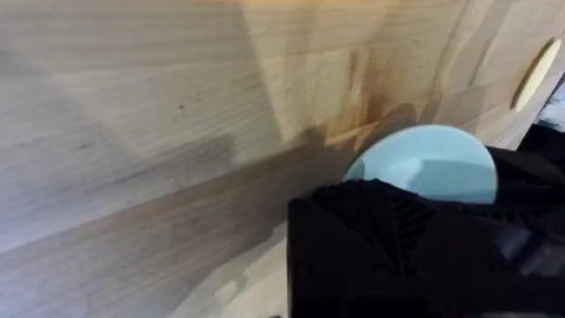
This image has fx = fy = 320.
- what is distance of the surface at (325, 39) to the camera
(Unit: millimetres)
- 130 mm
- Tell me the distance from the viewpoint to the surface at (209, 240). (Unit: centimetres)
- 14.2 cm
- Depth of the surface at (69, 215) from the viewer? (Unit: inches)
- 3.6 in
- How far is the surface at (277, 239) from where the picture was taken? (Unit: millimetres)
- 185 mm
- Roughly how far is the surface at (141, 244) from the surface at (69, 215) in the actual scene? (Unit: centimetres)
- 3.0 cm
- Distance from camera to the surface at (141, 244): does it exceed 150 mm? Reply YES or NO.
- NO
